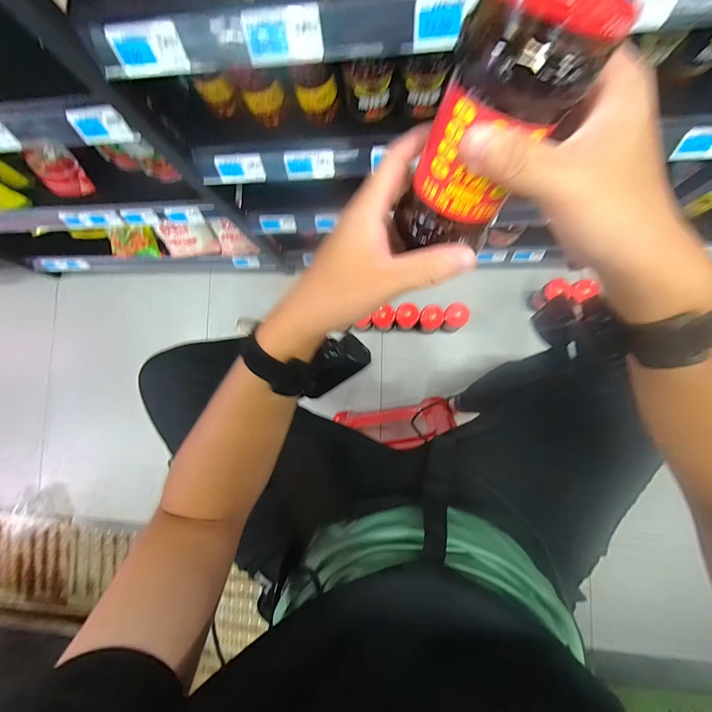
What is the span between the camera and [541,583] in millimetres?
346

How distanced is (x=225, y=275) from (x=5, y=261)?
85.9 cm

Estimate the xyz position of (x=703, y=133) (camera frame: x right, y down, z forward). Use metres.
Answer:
(0.492, -0.315, 0.461)

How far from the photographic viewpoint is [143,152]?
2.109 ft

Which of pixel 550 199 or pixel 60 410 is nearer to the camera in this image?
pixel 550 199

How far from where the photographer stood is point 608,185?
15.8cm

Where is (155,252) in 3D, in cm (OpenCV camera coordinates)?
(-64.2, -33.3, 104.6)

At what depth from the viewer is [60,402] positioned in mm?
1209

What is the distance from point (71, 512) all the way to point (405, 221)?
5.148ft

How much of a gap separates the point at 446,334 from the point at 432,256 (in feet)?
2.758

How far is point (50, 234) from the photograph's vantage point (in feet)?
3.515

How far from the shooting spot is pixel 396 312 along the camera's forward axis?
35.89 inches

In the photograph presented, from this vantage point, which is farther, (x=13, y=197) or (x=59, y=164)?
(x=13, y=197)

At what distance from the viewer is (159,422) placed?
0.570 metres

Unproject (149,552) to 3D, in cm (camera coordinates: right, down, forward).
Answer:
(-17.0, 16.2, 26.8)

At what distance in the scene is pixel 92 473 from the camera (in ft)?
3.825

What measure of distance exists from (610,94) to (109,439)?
1.529 m

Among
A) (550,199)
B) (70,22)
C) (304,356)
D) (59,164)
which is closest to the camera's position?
(550,199)

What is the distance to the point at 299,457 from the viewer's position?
0.509 metres

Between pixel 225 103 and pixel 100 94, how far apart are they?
0.583ft

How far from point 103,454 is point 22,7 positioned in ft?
4.166

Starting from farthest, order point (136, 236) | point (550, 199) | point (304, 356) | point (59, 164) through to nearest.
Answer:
point (136, 236)
point (59, 164)
point (304, 356)
point (550, 199)

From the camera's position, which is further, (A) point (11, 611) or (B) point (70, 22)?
(A) point (11, 611)
